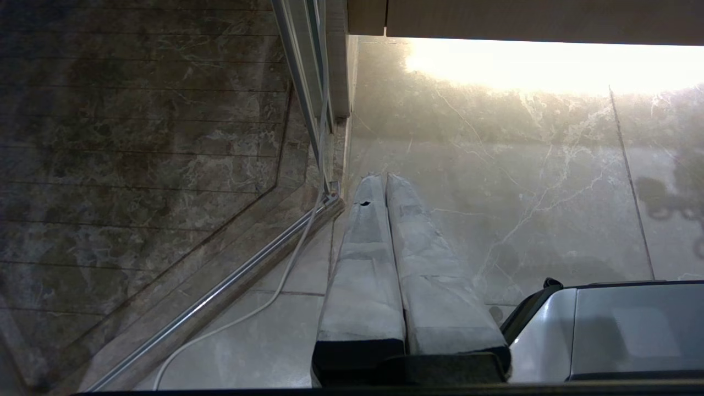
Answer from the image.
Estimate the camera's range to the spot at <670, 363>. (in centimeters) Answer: 36.1
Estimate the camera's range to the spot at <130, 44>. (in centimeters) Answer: 80.1
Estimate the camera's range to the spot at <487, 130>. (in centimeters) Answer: 72.9
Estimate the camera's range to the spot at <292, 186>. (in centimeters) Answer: 66.6
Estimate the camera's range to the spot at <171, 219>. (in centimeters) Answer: 63.6
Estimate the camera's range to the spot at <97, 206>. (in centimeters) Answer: 64.8
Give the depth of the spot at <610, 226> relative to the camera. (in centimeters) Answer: 65.1
